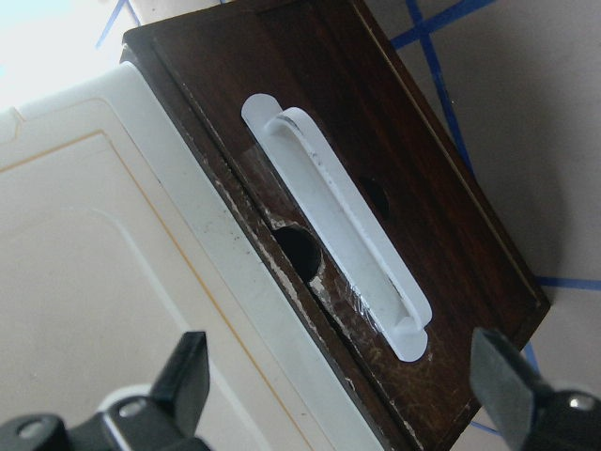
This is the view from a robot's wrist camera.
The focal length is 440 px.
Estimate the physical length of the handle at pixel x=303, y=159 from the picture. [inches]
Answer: Roughly 8.0 inches
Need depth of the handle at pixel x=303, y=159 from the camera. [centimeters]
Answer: Roughly 27.5 centimeters
